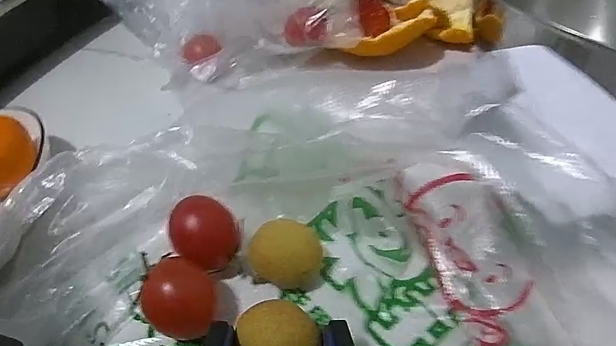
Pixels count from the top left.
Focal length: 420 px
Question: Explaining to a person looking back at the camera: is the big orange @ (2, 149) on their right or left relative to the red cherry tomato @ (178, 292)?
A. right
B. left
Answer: A.

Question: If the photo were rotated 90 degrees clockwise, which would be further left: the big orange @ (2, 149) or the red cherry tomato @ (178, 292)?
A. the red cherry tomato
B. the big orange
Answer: A.

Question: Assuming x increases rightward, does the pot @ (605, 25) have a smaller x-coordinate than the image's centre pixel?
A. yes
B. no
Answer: B.

